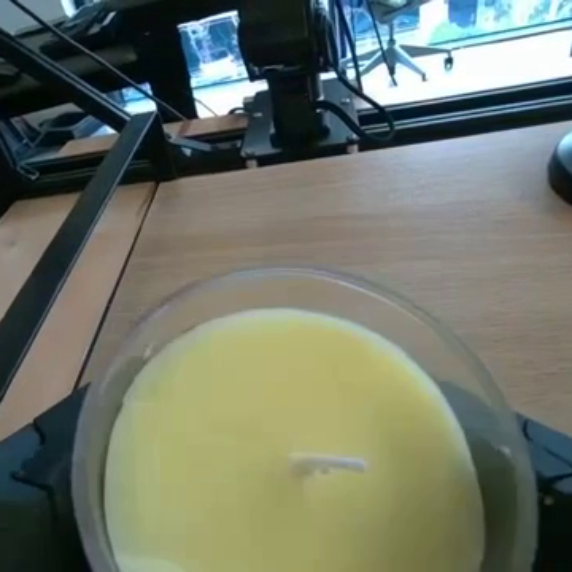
fingertip-to-yellow candle jar at pixel (299,437) distance = 2 inches
